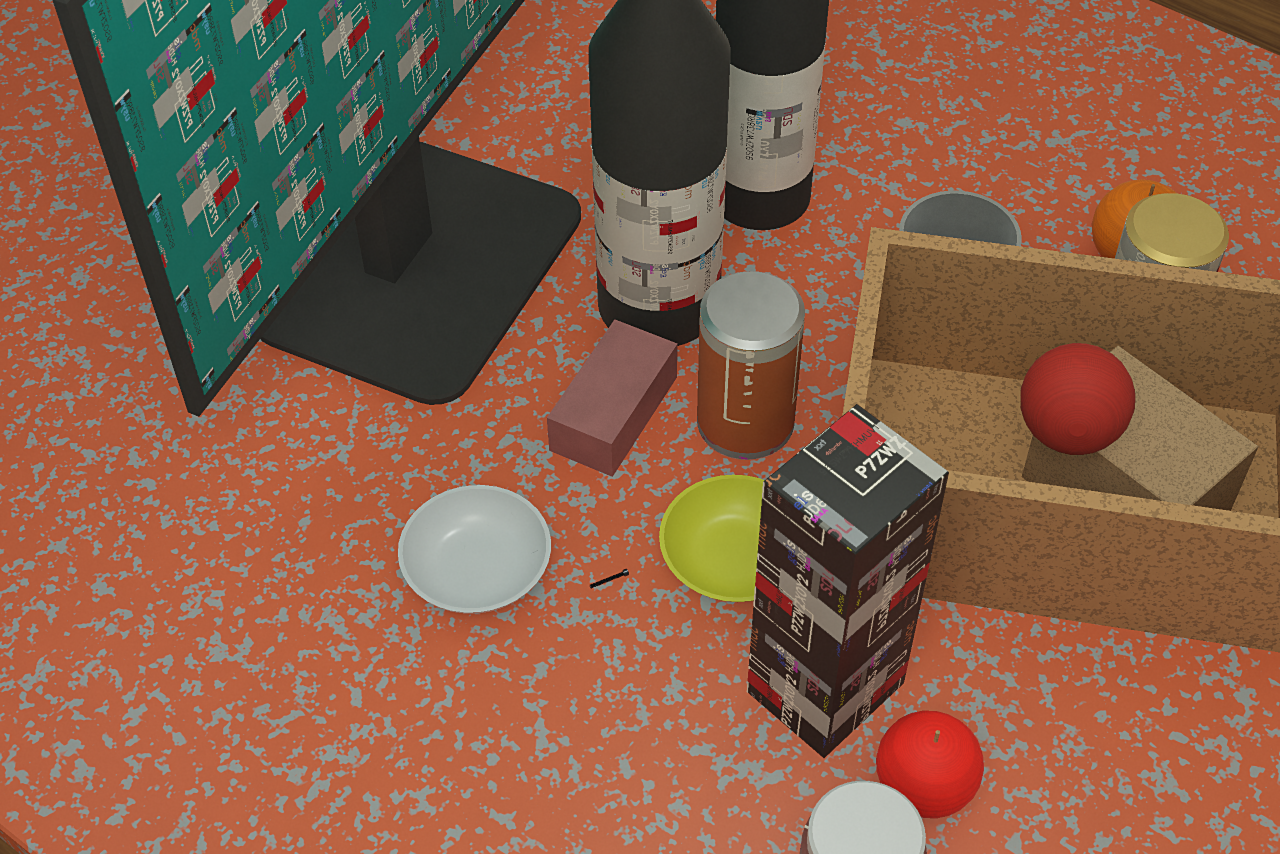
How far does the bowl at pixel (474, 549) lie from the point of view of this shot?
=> 118.0 centimetres
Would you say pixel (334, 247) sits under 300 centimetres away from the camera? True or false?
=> True
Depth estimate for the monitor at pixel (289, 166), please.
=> 109.4 centimetres
